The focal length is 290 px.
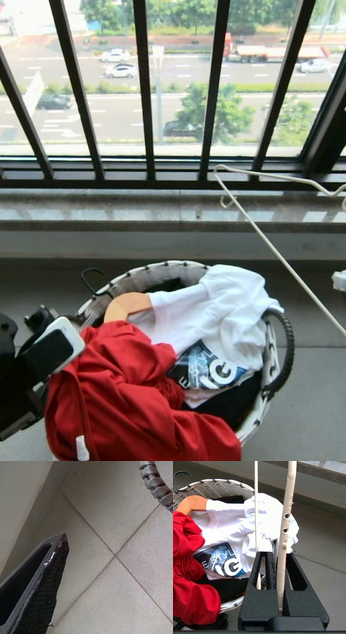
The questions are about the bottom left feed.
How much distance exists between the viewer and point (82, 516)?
2.686 feet

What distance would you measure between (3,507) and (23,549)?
11.98 inches

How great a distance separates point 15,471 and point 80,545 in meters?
0.296

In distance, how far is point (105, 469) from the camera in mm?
712

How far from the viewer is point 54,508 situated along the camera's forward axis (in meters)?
0.880

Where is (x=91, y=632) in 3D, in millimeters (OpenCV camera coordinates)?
(18, 288, 982)

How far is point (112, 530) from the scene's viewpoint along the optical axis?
764 millimetres

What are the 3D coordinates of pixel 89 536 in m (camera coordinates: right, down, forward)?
(0.010, -0.030, 0.829)

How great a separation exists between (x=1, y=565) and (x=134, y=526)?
19.80 inches

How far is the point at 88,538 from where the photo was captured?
83.4 centimetres

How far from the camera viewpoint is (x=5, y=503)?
2.364 ft

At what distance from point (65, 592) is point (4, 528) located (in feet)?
1.010

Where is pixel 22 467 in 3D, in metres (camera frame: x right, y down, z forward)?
(-0.129, -0.169, 0.649)

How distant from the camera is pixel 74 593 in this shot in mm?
966

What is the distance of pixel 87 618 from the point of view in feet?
3.178

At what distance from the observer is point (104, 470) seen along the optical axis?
2.346 ft

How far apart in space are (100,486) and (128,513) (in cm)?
10.0

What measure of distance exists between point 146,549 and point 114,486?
17.3 cm
